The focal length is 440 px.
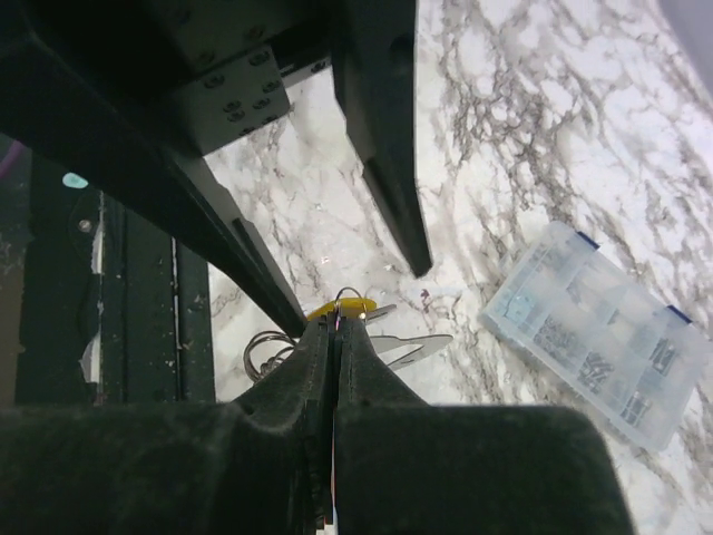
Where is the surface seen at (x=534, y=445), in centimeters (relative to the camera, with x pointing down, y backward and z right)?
(1.2, -3.1, 1.2)

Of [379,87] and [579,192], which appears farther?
[579,192]

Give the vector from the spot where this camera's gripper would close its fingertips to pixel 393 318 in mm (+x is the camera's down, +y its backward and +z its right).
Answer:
(27, -278, 39)

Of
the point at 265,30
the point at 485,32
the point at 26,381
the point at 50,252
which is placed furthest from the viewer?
the point at 485,32

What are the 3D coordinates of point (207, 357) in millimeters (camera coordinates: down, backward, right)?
(77, -388, -136)

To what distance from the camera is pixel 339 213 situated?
456 mm

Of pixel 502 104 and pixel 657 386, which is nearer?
pixel 657 386

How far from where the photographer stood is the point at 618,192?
533 millimetres

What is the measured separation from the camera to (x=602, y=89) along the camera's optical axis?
0.591 meters

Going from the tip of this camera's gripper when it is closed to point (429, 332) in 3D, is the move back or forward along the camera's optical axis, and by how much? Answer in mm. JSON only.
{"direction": "forward", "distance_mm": 279}

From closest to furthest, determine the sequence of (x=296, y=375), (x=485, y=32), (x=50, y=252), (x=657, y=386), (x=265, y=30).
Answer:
(x=296, y=375), (x=265, y=30), (x=50, y=252), (x=657, y=386), (x=485, y=32)

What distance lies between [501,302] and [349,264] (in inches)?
6.00

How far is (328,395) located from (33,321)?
1.296 ft

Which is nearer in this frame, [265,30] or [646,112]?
[265,30]

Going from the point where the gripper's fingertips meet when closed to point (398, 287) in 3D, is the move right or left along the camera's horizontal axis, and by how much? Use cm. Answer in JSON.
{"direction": "right", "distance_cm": 4.4}

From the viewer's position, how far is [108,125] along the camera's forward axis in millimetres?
92

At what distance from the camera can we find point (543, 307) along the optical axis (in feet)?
1.416

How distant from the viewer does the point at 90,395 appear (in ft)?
1.173

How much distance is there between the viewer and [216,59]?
11.7 cm

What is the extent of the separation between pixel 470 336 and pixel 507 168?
212 mm

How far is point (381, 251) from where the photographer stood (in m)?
0.449

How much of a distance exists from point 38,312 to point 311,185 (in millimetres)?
274

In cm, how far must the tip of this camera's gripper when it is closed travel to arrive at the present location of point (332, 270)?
28.6

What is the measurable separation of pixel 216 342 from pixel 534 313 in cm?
30.1

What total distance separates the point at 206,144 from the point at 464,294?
340 millimetres

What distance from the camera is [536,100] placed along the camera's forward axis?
561mm

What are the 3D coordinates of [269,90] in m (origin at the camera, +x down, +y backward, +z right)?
(-0.060, -0.144, -0.030)
